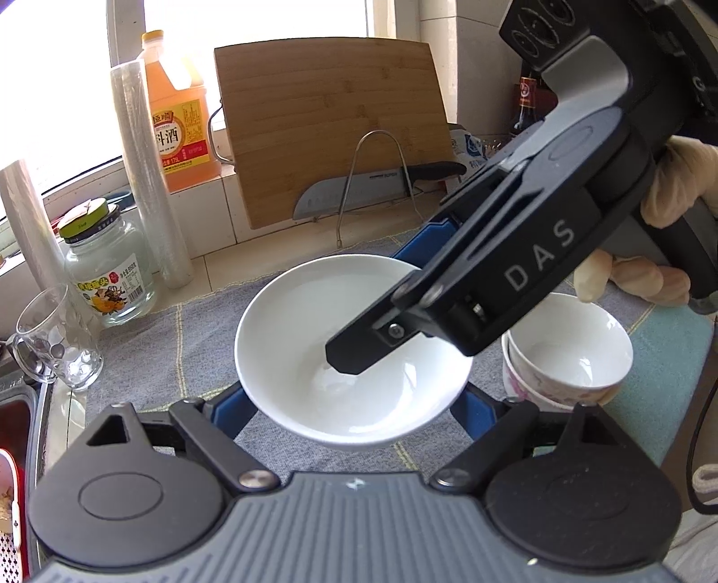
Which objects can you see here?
There are white bowls, a glass mug, a glass jar, an orange bottle, a wooden board, a knife, a wire stand, clear plastic rolls, a dark bottle and a gloved hand holding a device.
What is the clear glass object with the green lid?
It is a glass jar with a label on its front.
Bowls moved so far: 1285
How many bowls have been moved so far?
1285 bowls
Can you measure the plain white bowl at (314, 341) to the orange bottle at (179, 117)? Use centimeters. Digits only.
38.3
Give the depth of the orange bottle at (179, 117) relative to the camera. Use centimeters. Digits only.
35.3
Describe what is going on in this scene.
A gripper is holding up a bowl above a kitchen counter covered with a grey cloth. Other kitchen items stand along the counter near a bright window. A gloved hand is holding another dark device marked DAS on the right.
